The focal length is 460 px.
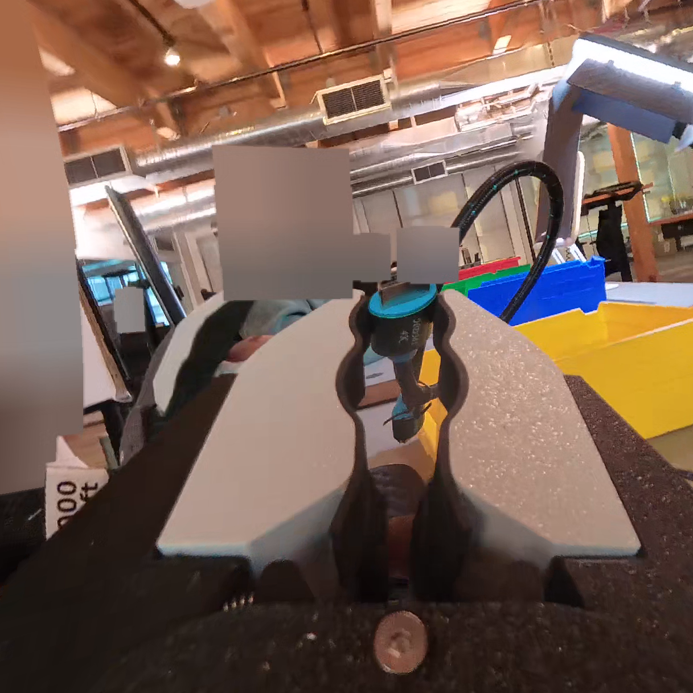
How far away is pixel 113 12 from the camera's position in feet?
12.385

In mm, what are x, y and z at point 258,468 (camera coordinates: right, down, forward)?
(-13, 20, 78)

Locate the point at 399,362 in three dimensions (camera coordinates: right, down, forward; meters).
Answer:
(0.019, 0.005, 0.151)

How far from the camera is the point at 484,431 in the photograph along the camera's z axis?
0.080 meters

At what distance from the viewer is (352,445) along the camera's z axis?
8.0 cm

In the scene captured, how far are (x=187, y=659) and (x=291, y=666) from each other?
0.011m

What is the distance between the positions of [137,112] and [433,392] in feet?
18.784

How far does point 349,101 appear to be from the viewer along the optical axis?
4574 mm

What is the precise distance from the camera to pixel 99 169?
16.629 feet

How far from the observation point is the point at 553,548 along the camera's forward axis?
61 millimetres

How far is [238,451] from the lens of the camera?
8.1 centimetres

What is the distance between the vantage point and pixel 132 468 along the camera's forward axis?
0.080m

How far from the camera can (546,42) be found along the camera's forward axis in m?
4.326

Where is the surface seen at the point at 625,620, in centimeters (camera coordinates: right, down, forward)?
(3.4, 3.3, 5.3)
